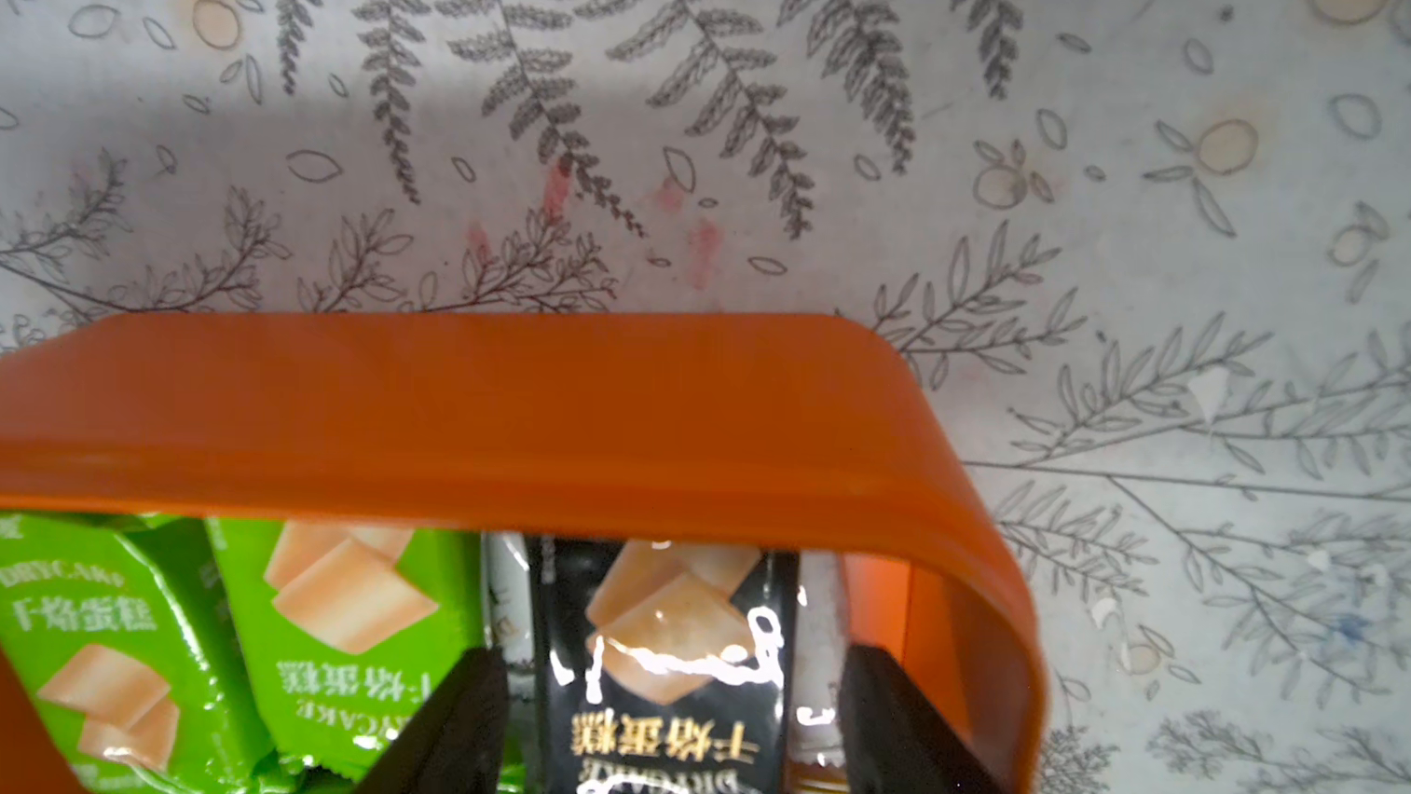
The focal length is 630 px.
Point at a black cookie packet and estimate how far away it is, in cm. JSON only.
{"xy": [660, 621], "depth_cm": 10.0}
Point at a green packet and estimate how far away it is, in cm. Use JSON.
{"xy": [101, 601], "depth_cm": 11.3}
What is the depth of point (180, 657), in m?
0.116
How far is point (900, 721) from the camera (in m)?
0.077
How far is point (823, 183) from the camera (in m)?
0.108
